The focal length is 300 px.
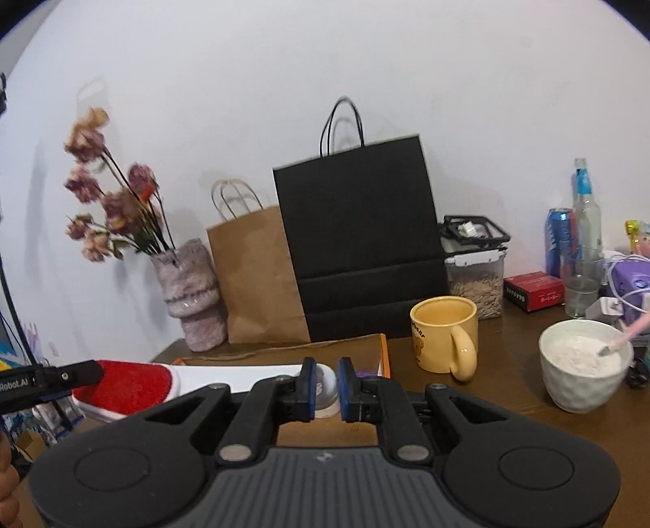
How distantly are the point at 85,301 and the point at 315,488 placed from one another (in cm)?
124.2

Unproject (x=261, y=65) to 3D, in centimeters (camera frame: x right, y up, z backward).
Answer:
(-13.8, 48.6, -49.8)

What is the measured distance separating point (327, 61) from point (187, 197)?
0.442m

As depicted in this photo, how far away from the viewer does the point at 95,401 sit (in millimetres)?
157

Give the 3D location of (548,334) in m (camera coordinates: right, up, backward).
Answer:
(0.258, -0.048, -0.280)

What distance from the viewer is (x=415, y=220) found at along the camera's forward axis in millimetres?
444

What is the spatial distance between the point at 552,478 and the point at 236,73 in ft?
2.447

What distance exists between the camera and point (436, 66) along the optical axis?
431 mm

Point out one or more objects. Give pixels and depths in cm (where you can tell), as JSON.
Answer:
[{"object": "yellow mug", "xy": [443, 333], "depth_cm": 35.8}, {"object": "brush", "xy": [130, 382], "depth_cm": 16.7}, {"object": "white bowl", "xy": [585, 366]}, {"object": "seed container", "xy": [475, 280], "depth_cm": 46.2}]

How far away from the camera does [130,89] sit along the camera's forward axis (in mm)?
568

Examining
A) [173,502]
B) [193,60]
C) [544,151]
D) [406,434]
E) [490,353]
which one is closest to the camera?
[173,502]

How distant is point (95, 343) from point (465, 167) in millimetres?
1366

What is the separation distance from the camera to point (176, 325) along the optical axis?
0.793m

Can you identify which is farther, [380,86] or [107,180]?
[107,180]

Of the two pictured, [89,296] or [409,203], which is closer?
[409,203]

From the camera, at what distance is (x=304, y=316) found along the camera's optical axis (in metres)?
0.571

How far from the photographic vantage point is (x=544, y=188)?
462 mm

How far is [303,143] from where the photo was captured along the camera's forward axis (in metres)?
0.547
